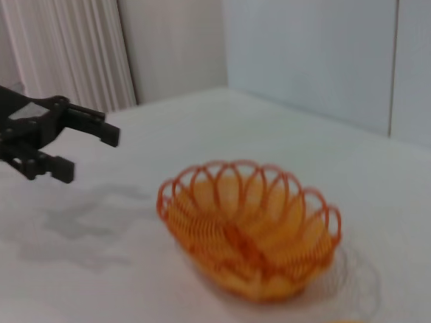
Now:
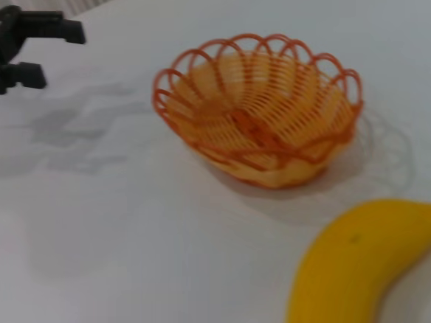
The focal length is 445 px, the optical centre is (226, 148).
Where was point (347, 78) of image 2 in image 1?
[330, 212]
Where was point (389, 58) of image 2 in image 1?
[367, 200]
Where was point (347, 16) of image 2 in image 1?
[334, 159]
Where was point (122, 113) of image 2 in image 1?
[128, 214]
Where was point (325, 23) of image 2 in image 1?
[315, 161]
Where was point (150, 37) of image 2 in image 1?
[162, 150]
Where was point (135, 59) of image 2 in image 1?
[145, 168]
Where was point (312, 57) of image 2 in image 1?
[300, 190]
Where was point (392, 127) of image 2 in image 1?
[364, 261]
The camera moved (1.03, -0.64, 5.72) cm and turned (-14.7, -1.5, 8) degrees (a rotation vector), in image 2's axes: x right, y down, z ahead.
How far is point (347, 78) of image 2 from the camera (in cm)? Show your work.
Match in image 1: (330, 212)
Lens distortion: small
Without the rotation = (330, 212) rotated by (14.7, 1.5, -8) degrees = (342, 82)
Shift in x = 342 − 347 = -5 px, too small to triangulate
Depth by eye ≈ 40.3 cm
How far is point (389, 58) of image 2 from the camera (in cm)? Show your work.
Match in image 1: (367, 200)
Lens distortion: small
Without the rotation = (367, 200) rotated by (14.7, 1.5, -8) degrees = (379, 64)
Shift in x = 379 − 389 = -10 px
Pixels from centre = 379 − 226 = 153 px
Depth = (focal length × move right − pixels from centre × move ahead) ÷ shift = (445 × 1.03 − 153 × 5.72) ÷ (-10) = (458.35 − 875.16) ÷ (-10) = -416.81 ÷ (-10) = 41.7 cm
